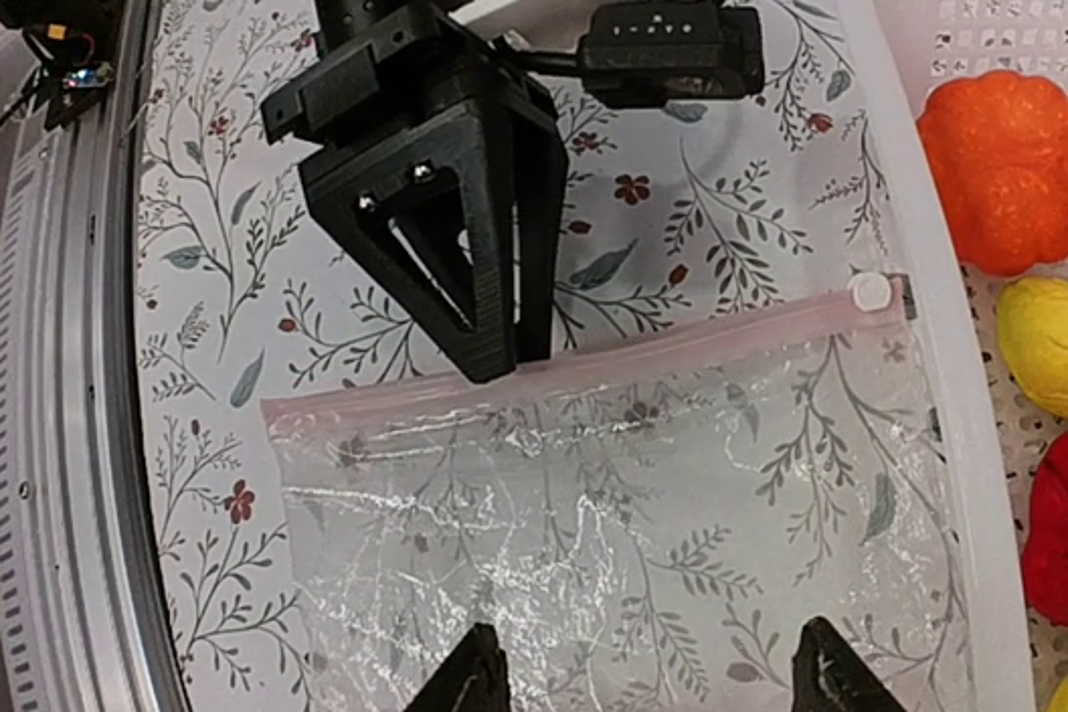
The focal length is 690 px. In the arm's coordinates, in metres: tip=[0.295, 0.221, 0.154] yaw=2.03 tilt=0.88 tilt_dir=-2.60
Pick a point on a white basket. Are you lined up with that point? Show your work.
White basket: at (1064, 5)
Going straight down, the gripper lands at: (692, 622)
Offset right in the picture ≈ 0.169 m
Offset up in the picture ≈ 0.209 m
Picture right, in the arm's axes = (cos(yaw), sin(yaw)) = (cos(2.03), sin(2.03)) = (-0.443, 0.896)
Picture up, in the arm's axes = (-sin(yaw), cos(yaw)) = (-0.896, -0.443)
Move = offset right · picture right + offset up · picture up = 0.169 · (-0.443, 0.896) + 0.209 · (-0.896, -0.443) = (-0.262, 0.059) m
Target = tip + move = (0.295, 0.221) + (-0.262, 0.059) = (0.033, 0.280) m
Distance to move = √((-0.262)² + 0.059²) = 0.269 m
Lined up (within 0.02 m)? 0.269 ≥ 0.02, so no
